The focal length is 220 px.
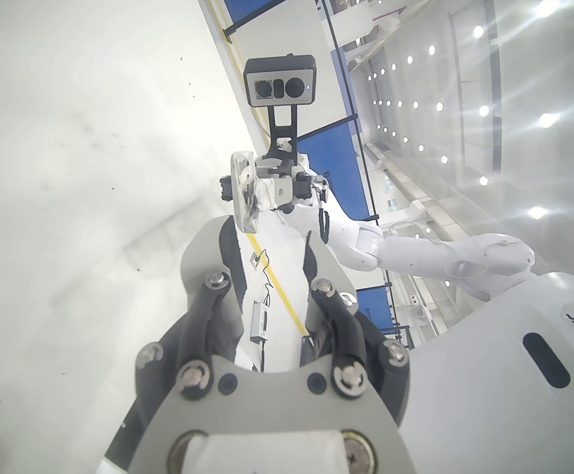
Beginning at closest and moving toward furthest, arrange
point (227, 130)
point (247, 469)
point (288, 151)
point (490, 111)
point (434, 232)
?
point (247, 469)
point (288, 151)
point (227, 130)
point (490, 111)
point (434, 232)

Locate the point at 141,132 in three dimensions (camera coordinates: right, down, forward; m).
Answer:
(-0.173, -0.131, 0.262)

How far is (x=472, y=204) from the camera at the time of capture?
4.876 m

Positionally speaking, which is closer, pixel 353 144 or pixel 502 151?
pixel 353 144

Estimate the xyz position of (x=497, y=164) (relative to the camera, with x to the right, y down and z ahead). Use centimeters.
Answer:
(435.9, -142.7, 396.5)

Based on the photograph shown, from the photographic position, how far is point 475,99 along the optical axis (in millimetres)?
3885

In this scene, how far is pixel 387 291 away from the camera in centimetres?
389.3

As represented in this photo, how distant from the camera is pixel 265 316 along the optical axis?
65.35 inches

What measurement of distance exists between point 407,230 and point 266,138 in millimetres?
4757

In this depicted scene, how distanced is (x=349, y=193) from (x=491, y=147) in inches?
137.85

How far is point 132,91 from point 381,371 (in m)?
0.368

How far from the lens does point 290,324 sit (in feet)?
7.310

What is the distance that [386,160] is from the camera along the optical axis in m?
6.304

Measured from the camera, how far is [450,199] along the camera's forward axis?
17.525ft

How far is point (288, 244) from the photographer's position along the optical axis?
9.323 feet

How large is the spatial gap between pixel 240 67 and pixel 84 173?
3.110 meters

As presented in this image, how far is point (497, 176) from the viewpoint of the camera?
4047 millimetres

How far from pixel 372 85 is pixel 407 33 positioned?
1330mm

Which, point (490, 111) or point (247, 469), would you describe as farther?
point (490, 111)

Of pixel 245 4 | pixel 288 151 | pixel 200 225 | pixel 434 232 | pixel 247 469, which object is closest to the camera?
pixel 247 469

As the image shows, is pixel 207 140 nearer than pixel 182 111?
No

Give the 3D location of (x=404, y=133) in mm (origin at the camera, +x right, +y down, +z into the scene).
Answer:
(3655, -2989, 6061)

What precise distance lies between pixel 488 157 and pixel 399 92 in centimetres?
294.5
